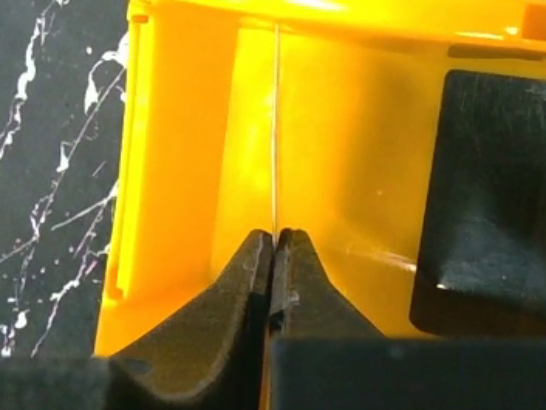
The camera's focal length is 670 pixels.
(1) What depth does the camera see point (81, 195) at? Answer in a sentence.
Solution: It's roughly 11.7 inches from the lens.
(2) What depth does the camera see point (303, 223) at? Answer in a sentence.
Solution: It's roughly 9.6 inches from the lens.
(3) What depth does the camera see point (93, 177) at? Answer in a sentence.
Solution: It's roughly 11.5 inches from the lens.
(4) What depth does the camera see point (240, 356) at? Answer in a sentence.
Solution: It's roughly 3.1 inches from the lens.
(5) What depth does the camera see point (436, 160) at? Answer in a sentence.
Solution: It's roughly 7.8 inches from the lens.
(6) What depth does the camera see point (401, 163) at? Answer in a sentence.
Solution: It's roughly 8.7 inches from the lens.
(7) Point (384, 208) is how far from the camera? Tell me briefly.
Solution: 8.9 inches or so.
